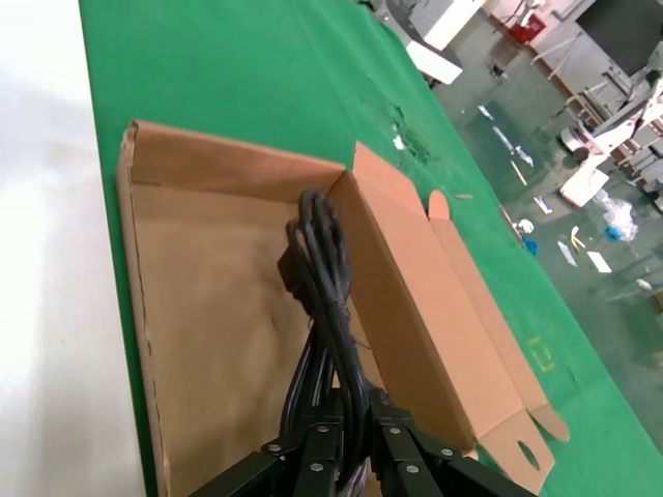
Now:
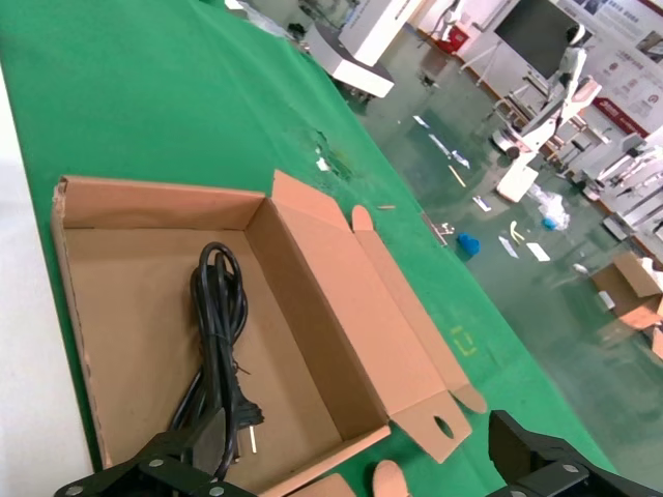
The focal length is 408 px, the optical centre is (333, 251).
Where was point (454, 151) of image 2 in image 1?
[518, 147]
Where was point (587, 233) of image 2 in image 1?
[654, 247]
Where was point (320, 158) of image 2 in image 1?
[397, 136]
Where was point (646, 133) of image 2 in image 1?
out of view
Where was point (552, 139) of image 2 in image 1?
[627, 142]
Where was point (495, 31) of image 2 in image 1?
[577, 21]
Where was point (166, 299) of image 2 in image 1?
[231, 273]
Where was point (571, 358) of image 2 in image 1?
[624, 380]
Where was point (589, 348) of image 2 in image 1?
[646, 371]
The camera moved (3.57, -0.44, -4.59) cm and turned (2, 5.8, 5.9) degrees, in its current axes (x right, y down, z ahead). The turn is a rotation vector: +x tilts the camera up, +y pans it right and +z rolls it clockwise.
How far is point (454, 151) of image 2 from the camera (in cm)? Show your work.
In image 1: (518, 147)
Lens distortion: small
With the camera's turn undone = (518, 147) rotated by (-2, -5.8, -5.9) degrees = (459, 150)
Shift in x = 459 - 454 = 5 px, too small to triangulate
Depth by eye ≈ 385.9 cm
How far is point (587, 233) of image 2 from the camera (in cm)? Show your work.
In image 1: (654, 247)
Lens distortion: small
With the camera's turn undone = (654, 247) rotated by (-2, -5.8, -5.9) degrees = (590, 232)
Shift in x = 590 - 587 = 3 px, too small to triangulate
Depth by eye ≈ 485.6 cm
